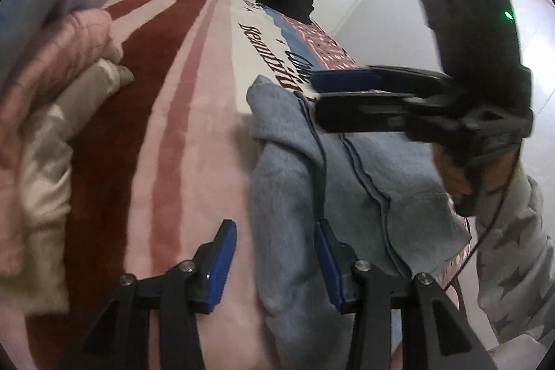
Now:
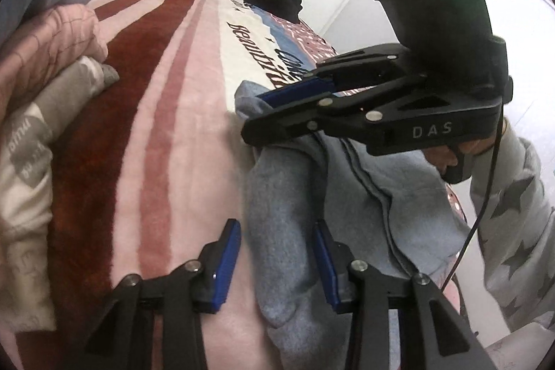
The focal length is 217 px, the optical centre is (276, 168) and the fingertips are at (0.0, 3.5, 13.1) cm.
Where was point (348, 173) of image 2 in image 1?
[349, 175]
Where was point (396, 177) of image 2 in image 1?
[396, 181]
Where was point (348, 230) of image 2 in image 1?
[347, 230]
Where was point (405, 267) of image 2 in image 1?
[400, 269]
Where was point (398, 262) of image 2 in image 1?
[394, 263]
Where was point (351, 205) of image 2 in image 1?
[351, 206]
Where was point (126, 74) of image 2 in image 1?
[141, 74]
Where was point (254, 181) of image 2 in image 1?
[258, 179]
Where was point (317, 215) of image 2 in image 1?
[317, 215]
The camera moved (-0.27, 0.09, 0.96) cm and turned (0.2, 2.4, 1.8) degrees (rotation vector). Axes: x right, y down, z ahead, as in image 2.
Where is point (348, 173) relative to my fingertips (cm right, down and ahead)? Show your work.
Same point in image 1: (349, 175)
Lens distortion: small
Without the rotation = (349, 175) rotated by (-0.2, -2.4, -1.8) degrees = (339, 174)
Shift in x = 339 − 348 = -9 px, too small to triangulate
Depth by eye ≈ 16.2 cm
Right of the camera ≈ 5.6 cm
Down from the camera ≈ 0.4 cm
Offset = (right, down, depth) − fingertips = (5.6, 0.4, 16.2) − (0.0, 3.5, 13.1) = (5.6, -3.1, 3.1) cm
Between the fingers? no
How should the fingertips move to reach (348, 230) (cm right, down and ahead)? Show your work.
Same point in image 1: (347, 230)
Lens distortion: too large to triangulate
Depth by eye ≈ 13.0 cm
Right of the camera ≈ 4.6 cm
Down from the camera ≈ 4.0 cm
Offset = (right, down, depth) − fingertips = (4.6, 4.0, 13.0) − (0.0, 3.5, 13.1) = (4.6, 0.5, -0.1) cm
Between the fingers? maybe
